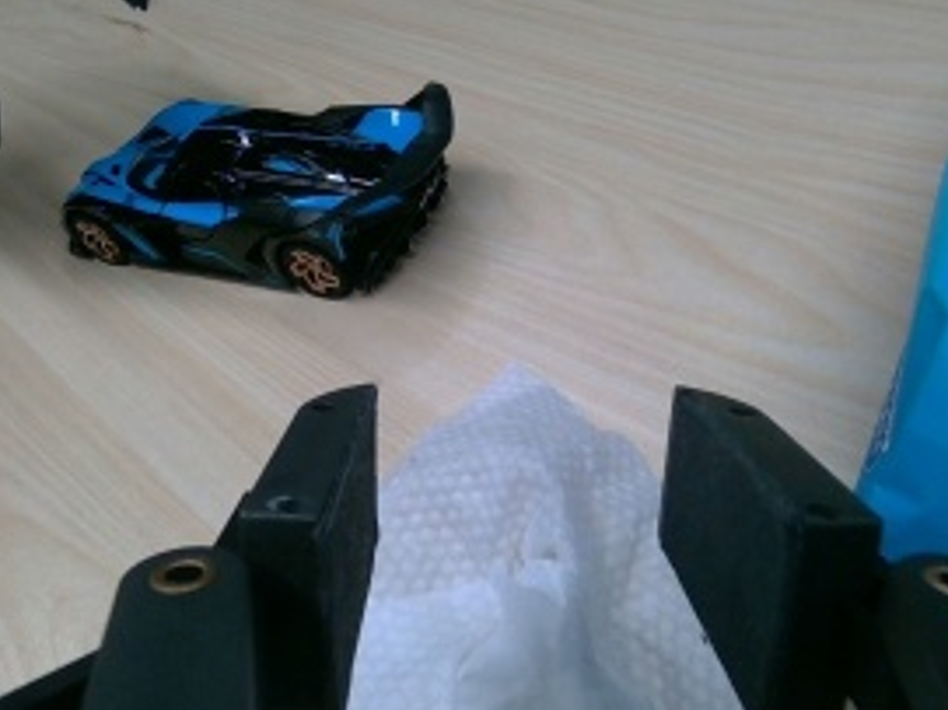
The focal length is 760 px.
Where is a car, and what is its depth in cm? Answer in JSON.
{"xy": [264, 197], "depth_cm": 22.9}
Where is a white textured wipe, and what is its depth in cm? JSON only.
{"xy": [543, 694], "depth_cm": 13.7}
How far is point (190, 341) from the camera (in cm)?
23.1
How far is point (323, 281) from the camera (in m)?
0.226
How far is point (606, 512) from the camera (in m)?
0.161
